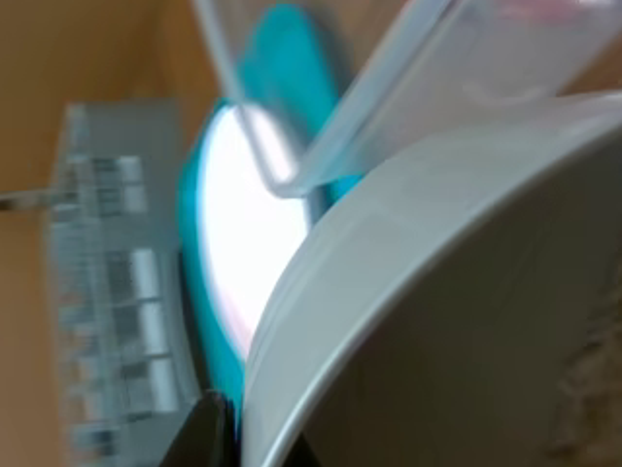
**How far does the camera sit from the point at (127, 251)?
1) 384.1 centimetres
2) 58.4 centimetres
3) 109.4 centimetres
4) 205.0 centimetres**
2

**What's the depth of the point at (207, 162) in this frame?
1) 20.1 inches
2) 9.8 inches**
1

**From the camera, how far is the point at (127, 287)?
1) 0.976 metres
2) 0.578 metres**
2

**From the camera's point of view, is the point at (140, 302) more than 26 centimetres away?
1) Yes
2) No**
1

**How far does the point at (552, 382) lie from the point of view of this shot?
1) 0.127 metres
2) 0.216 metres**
1

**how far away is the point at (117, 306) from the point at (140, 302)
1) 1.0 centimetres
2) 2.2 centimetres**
2

